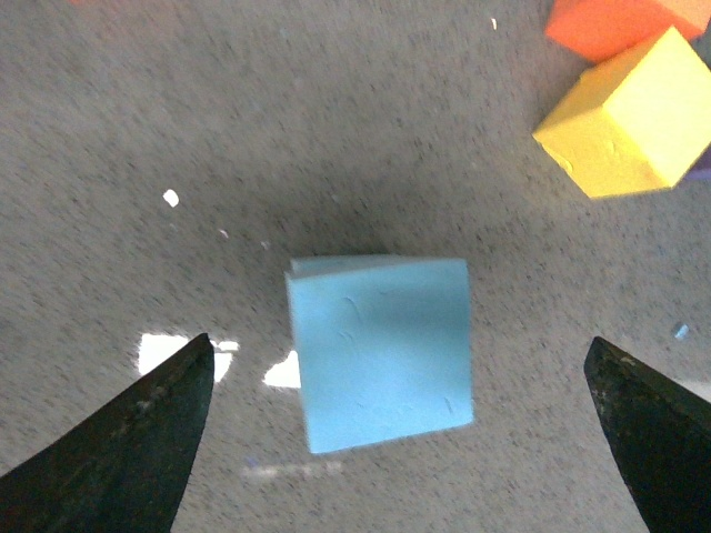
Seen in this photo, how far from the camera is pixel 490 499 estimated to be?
0.277m

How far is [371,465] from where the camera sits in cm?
26.3

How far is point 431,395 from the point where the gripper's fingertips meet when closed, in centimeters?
4.8

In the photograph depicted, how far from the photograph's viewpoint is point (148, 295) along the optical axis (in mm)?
237

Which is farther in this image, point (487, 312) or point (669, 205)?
point (669, 205)

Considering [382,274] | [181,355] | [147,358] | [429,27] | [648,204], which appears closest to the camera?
[181,355]

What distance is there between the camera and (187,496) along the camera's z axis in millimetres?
245

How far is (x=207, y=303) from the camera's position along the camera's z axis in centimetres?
24.3

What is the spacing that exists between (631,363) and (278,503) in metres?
0.225

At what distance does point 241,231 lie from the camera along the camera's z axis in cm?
24.5

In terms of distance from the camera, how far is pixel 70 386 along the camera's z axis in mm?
232

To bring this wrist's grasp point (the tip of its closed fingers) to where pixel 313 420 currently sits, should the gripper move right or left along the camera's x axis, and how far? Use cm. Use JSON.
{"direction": "left", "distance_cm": 2.3}

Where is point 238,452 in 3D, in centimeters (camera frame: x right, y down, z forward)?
(-6.6, 10.1, 24.9)

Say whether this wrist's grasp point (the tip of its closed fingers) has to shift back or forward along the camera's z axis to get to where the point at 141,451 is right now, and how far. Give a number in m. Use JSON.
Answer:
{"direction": "back", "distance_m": 0.030}

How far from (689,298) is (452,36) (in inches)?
9.23

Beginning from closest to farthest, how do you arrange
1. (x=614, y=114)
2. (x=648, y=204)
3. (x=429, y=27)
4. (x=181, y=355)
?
(x=181, y=355)
(x=614, y=114)
(x=429, y=27)
(x=648, y=204)

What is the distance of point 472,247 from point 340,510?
0.575ft

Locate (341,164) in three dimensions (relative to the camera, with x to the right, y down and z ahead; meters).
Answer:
(-0.008, -0.062, 0.254)

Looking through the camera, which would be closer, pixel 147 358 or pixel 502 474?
pixel 147 358

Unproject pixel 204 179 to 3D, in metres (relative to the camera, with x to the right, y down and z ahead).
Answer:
(-0.082, -0.051, 0.241)

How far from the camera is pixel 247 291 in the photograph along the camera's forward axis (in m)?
0.247

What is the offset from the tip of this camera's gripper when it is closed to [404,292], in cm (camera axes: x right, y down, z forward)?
(0.5, -1.2, 3.8)

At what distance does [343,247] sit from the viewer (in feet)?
0.838

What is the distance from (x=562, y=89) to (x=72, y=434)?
12.14 inches

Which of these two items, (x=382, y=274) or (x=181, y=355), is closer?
(x=181, y=355)

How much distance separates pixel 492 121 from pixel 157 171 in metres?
0.197

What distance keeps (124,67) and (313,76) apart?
0.327ft
